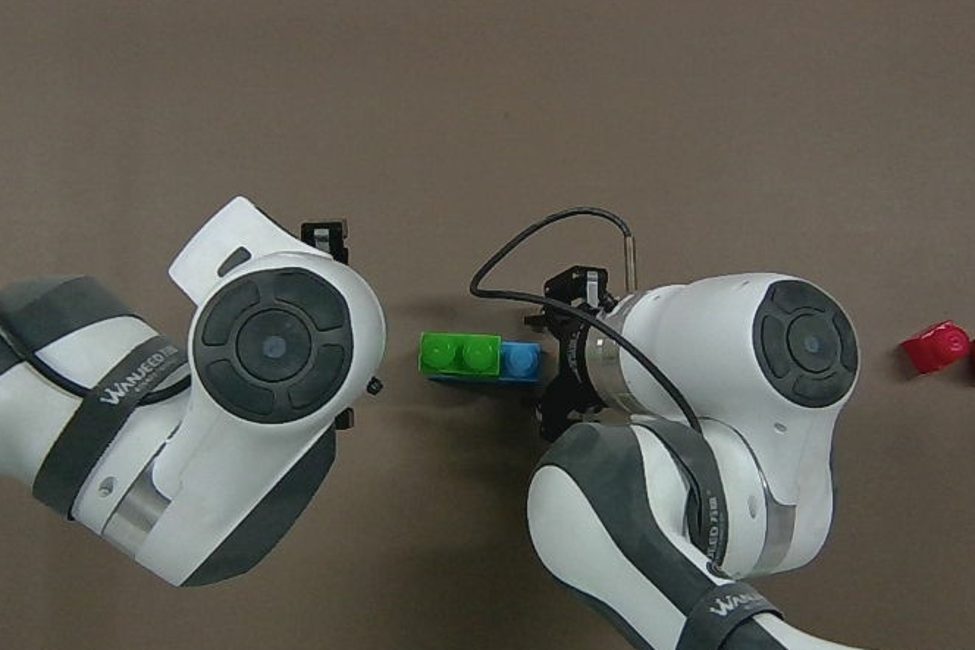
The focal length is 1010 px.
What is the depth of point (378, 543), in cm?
84.2
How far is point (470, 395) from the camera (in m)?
0.850
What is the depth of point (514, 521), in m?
0.841
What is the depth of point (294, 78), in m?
0.885
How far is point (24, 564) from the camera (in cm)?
83.1
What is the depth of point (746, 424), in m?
0.565
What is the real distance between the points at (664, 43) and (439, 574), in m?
0.499
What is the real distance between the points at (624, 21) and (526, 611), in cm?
51.7
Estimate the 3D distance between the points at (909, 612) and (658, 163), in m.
0.433
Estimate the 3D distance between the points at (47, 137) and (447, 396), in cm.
41.6
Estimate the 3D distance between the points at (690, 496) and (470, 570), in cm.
35.0
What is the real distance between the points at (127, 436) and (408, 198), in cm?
45.5
